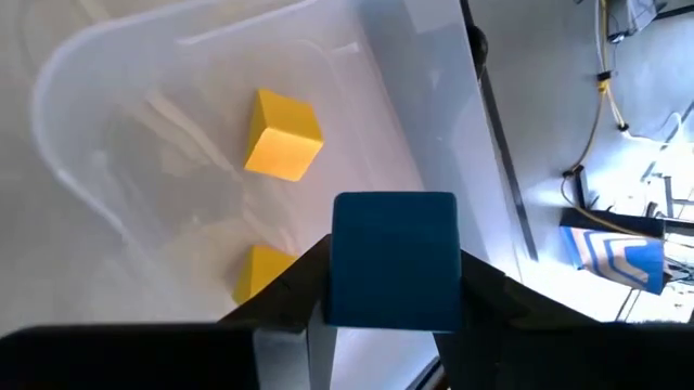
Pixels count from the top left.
In the camera view, which way is the blue block at (394, 290) from the yellow block at (285, 140): left or right?

right

Relative to the yellow block at (285, 140), is the blue block at (394, 290) farther from or closer to the camera?

closer

Is the yellow block at (285, 140) located up or down from the blue block at (394, 290), as seen in the picture?

up

